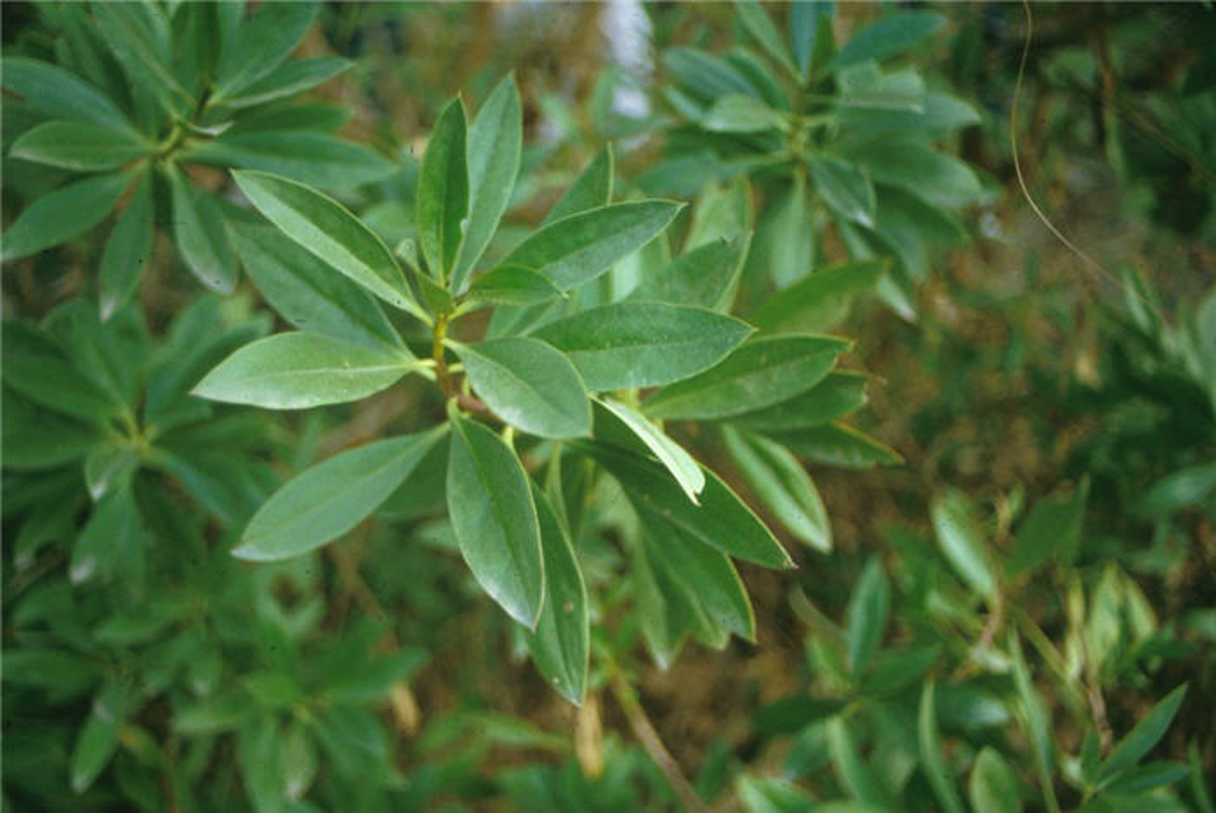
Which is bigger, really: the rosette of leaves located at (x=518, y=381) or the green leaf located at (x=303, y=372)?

The rosette of leaves

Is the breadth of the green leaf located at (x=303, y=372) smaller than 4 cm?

Yes

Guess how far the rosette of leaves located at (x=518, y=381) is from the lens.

38.8 cm

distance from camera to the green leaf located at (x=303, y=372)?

39.4 cm

